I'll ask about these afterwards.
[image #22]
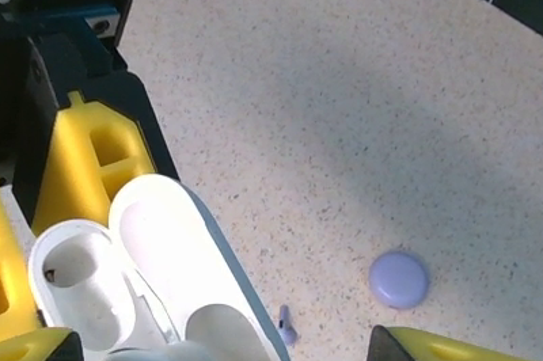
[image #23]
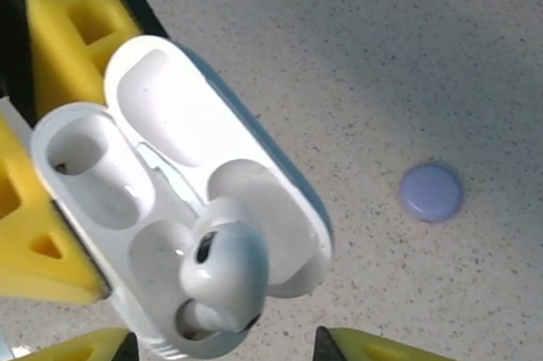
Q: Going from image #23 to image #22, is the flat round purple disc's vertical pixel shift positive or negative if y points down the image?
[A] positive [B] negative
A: A
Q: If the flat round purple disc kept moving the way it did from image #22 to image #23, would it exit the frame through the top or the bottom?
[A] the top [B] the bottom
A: A
